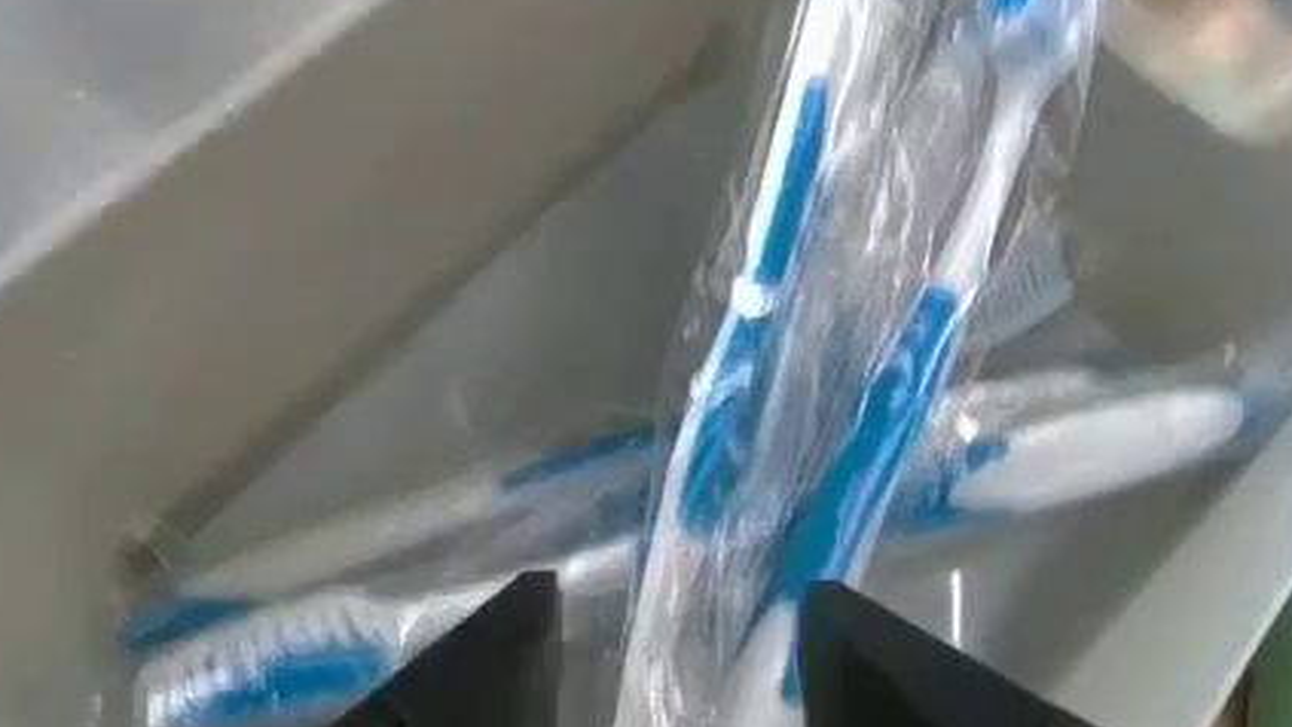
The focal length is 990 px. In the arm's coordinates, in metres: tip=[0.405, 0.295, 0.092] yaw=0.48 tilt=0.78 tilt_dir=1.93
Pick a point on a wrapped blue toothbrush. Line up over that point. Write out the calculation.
Wrapped blue toothbrush: pixel (817, 368)
Where the gripper would land: (659, 674)
Error right in the image ≈ 0.019 m
Error up in the image ≈ 0.037 m
Image right, in the arm's axes = (cos(yaw), sin(yaw)) = (cos(0.48), sin(0.48)) = (0.887, 0.462)
Image up, in the arm's axes = (-sin(yaw), cos(yaw)) = (-0.462, 0.887)
Move = error right * image right + error up * image up = 0.019 * (0.887, 0.462) + 0.037 * (-0.462, 0.887) = (0.000, 0.042) m
New position = tip + move = (0.405, 0.295) + (0.000, 0.042) = (0.405, 0.337) m
Distance to move = sqrt(0.000^2 + 0.042^2) = 0.042 m
Lined up to begin with (within 0.02 m)? 0.042 >= 0.02, so no
